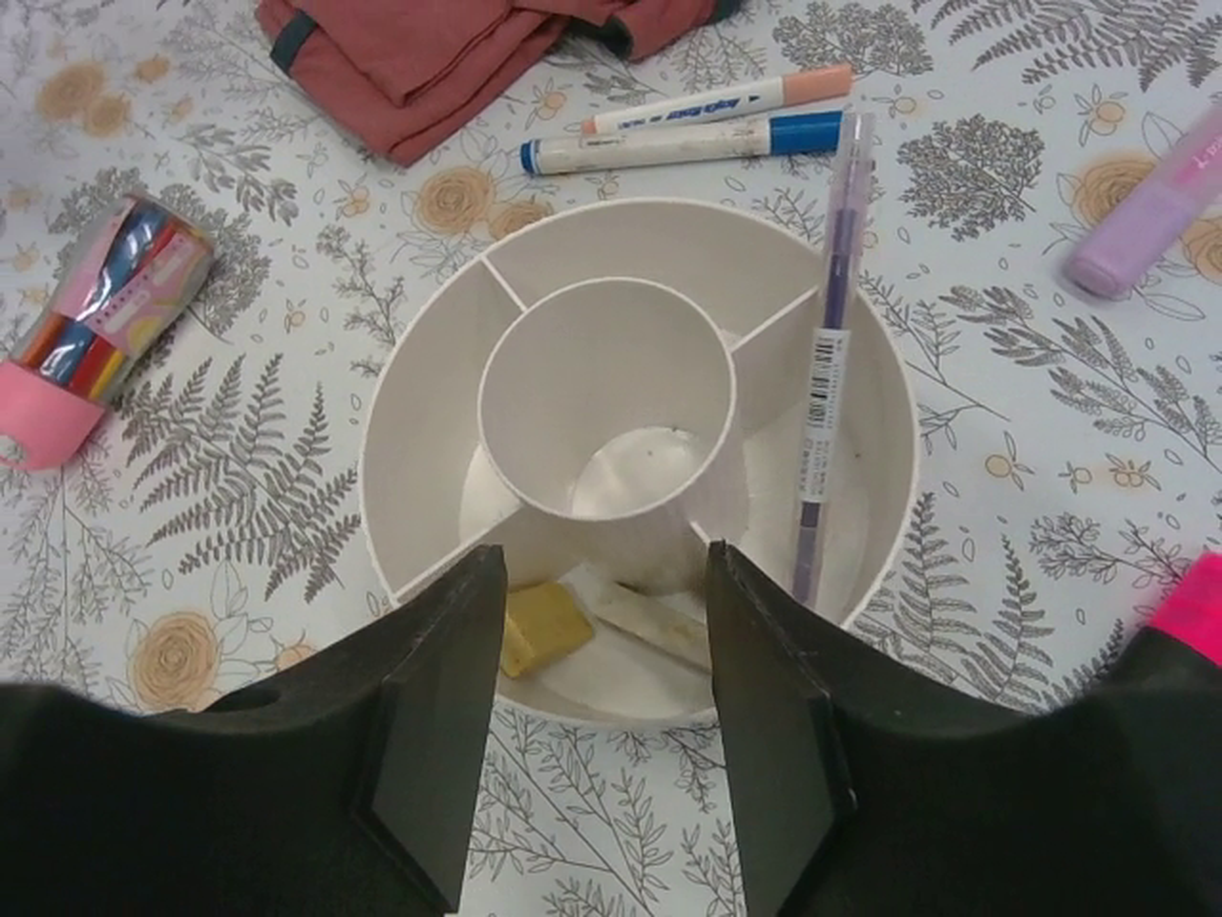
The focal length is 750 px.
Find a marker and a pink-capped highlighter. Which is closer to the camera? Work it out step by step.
Marker: at (821, 85), depth ≈ 33.0 cm
Pink-capped highlighter: at (1152, 218), depth ≈ 27.2 cm
Depths: 27.2 < 33.0
Closer: pink-capped highlighter
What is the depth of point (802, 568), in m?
0.219
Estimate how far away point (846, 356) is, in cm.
19.4
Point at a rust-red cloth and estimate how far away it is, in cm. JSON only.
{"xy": [401, 71], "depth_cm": 36.4}
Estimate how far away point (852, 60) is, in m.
0.342
